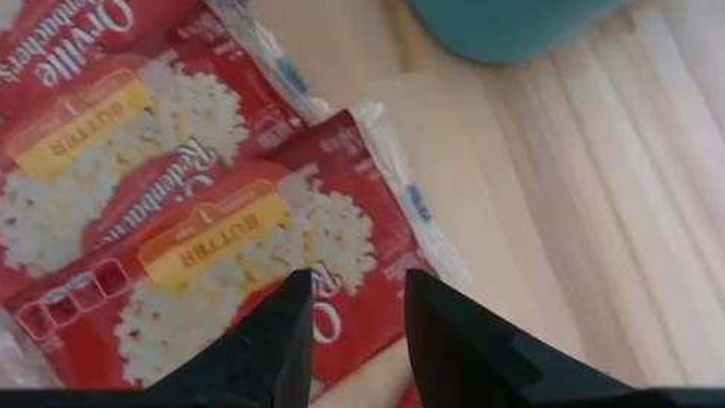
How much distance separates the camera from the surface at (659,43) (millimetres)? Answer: 312 millimetres
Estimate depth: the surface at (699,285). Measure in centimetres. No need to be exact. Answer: 28 centimetres
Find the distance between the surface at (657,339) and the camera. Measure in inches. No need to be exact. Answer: 10 inches
